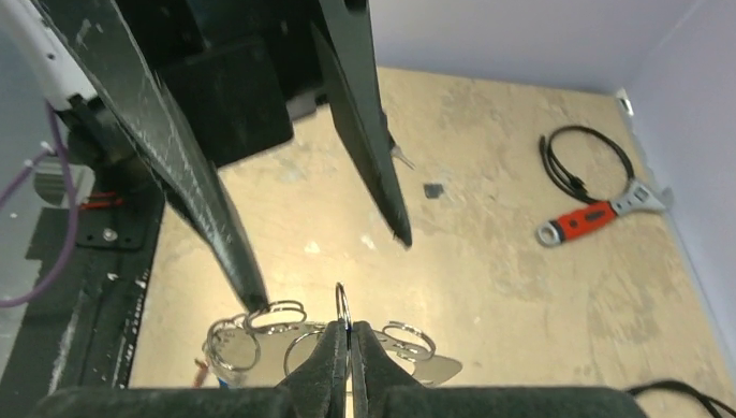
- What's the distance to the point at (335, 203) from the camera position?
- In this image, the depth of the point at (335, 203) is roughly 60.7 centimeters.
- whats closer to the camera the point at (583, 256) or the point at (151, 362)
- When the point at (583, 256) and the point at (151, 362) are compared by distance to the camera, the closer is the point at (151, 362).
- is the camera less than 36 centimeters away from the point at (491, 124)
(Y/N)
- N
- For this image, determine the depth of the point at (329, 177).
- The photo places the point at (329, 177) at a depth of 62.7 centimeters.
